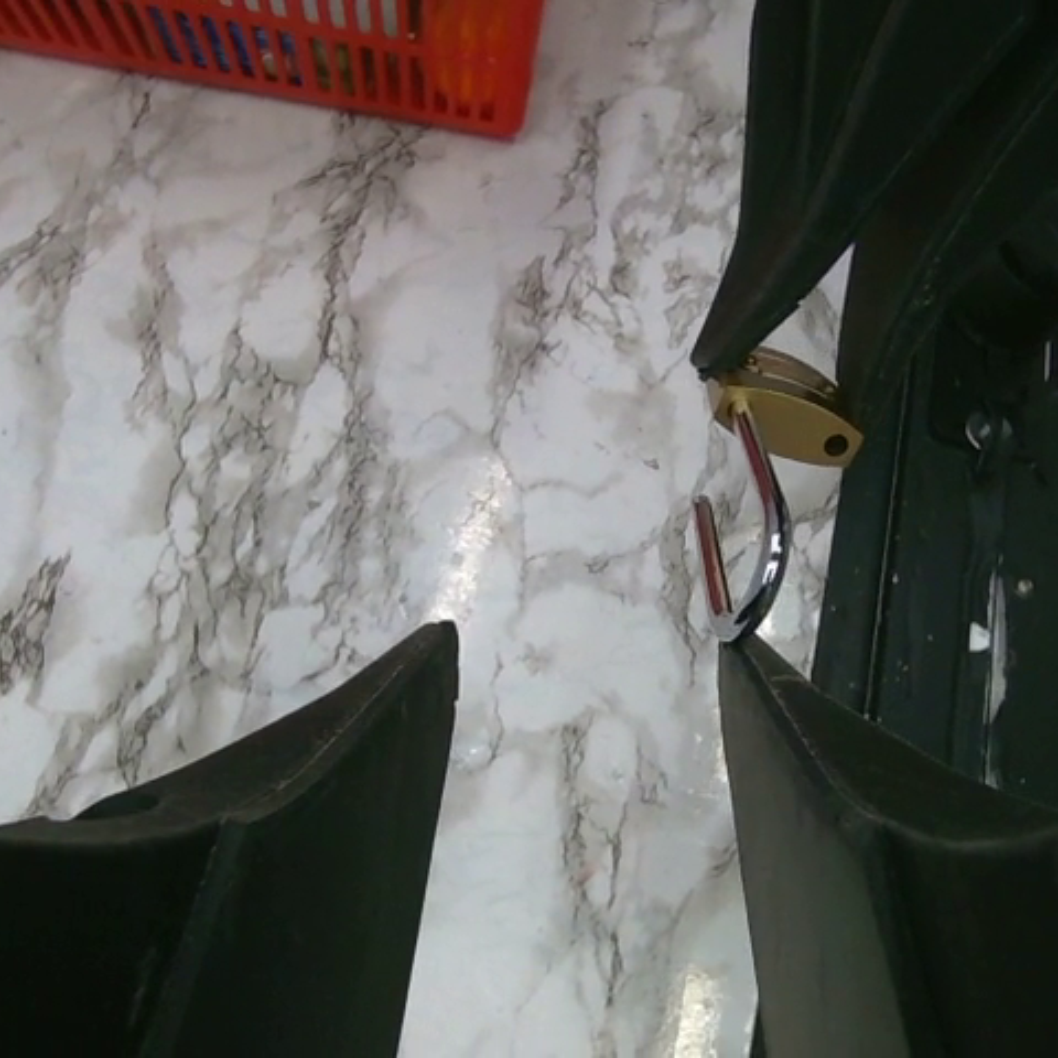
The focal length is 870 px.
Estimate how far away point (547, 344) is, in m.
0.507
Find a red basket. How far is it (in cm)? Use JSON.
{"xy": [413, 60], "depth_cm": 50.4}
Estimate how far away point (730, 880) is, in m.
0.408
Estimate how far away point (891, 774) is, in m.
0.085
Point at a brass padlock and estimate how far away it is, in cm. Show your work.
Pixel: (790, 402)
Edges: (725, 374), (858, 447)
Span in the image = √((858 - 725)² + (447 - 374)²) = 152 px
Real span ≈ 3.0 cm
Depth = focal length × real span / span in the image = 870 × 3.0 / 152 = 17.2 cm
